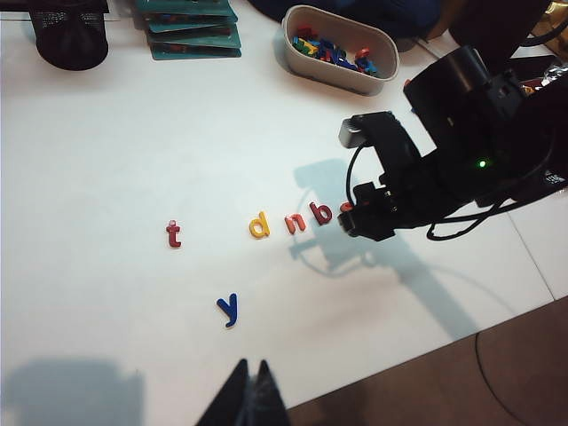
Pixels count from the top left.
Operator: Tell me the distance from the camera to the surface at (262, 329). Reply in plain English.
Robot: Around 44.8 cm.
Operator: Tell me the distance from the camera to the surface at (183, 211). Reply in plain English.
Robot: Around 48.0 cm.
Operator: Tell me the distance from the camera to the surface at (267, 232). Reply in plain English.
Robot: Around 49.7 cm.
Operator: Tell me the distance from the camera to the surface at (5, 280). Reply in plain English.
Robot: Around 39.5 cm.
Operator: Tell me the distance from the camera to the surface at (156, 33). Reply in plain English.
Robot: Around 55.9 cm.
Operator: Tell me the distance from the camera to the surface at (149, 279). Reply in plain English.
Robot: Around 43.5 cm.
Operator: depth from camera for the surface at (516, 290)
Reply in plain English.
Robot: Somewhere near 57.8 cm.
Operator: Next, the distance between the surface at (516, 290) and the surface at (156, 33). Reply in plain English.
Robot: Roughly 62.1 cm.
